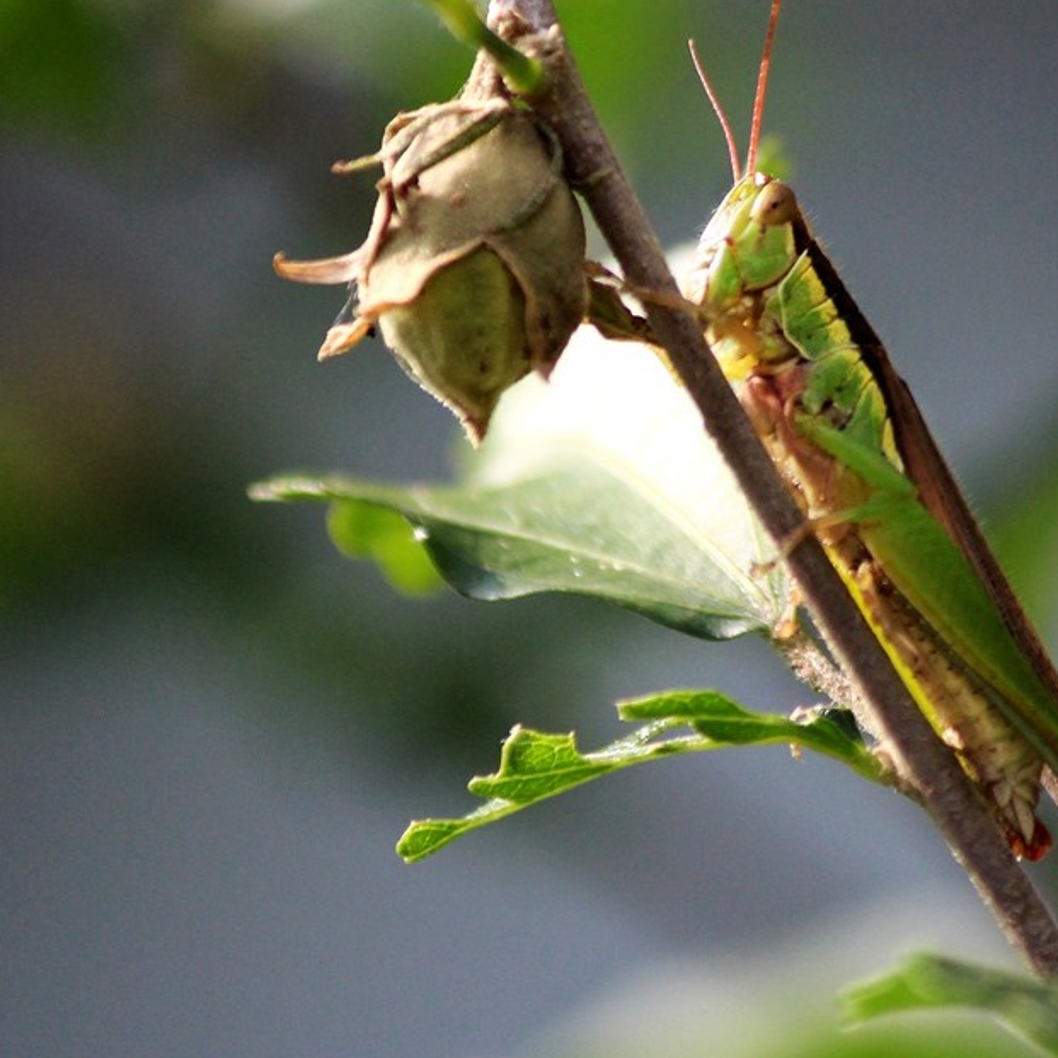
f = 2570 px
Depth to the green leaf @ (593, 500), please.
Answer: 17.9 centimetres
What's the dried seed capsule @ (464, 256)'s width?
Answer: 1.7 centimetres
Report the point-to-point distance between the green leaf @ (593, 500) and the dried seed capsule @ (464, 256).
Answer: 4.5 centimetres
